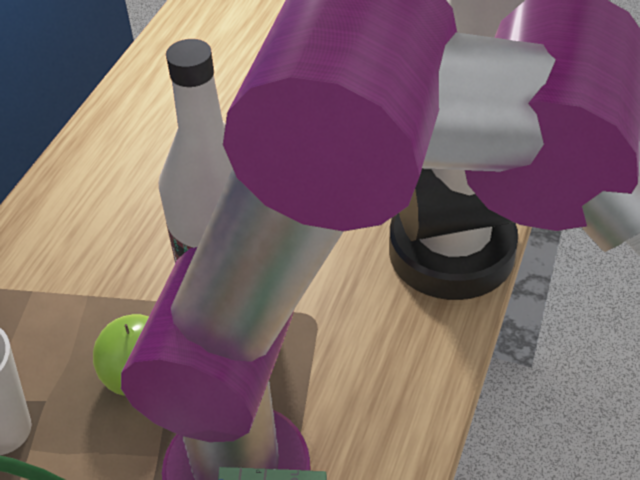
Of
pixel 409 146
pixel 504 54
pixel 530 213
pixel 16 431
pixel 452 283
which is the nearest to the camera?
pixel 409 146

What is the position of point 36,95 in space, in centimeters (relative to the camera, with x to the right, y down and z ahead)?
(-40.1, -20.4, 137.8)

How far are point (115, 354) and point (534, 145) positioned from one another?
0.429 m

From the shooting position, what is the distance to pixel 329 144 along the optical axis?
39.9 centimetres

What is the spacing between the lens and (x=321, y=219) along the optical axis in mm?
434

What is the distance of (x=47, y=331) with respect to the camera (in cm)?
86.6

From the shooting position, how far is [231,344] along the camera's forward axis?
0.556 metres

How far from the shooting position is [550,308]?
6.265ft

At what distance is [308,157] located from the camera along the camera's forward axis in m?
0.408

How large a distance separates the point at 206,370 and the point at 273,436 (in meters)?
0.152

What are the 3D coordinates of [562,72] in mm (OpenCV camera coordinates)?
(115, -80, 463)

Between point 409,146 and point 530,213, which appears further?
point 530,213

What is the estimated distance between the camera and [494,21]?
2.077 feet

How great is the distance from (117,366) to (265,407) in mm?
174

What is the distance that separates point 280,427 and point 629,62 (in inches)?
15.67

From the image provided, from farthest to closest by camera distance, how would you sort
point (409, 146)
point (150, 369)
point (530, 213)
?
1. point (150, 369)
2. point (530, 213)
3. point (409, 146)

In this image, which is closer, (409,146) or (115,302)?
(409,146)

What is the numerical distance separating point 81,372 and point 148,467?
0.377 feet

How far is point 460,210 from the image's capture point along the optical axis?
0.804 metres

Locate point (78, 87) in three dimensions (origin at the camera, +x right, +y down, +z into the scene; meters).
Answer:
(-0.366, -0.231, 1.478)

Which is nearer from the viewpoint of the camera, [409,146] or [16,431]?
[409,146]

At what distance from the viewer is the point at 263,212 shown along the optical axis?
46.6 cm

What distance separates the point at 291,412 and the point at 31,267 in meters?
0.298
